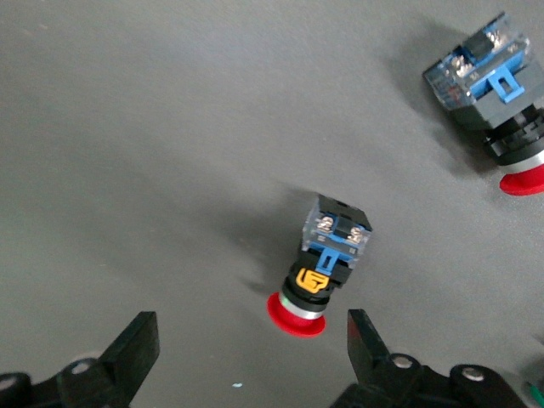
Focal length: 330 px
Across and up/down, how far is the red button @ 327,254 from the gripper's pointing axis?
Right 3.7 centimetres, then up 3.8 centimetres.
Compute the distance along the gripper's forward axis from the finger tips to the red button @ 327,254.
0.7 centimetres.
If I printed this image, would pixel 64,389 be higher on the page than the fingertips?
No.
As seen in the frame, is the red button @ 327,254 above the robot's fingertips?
Yes.
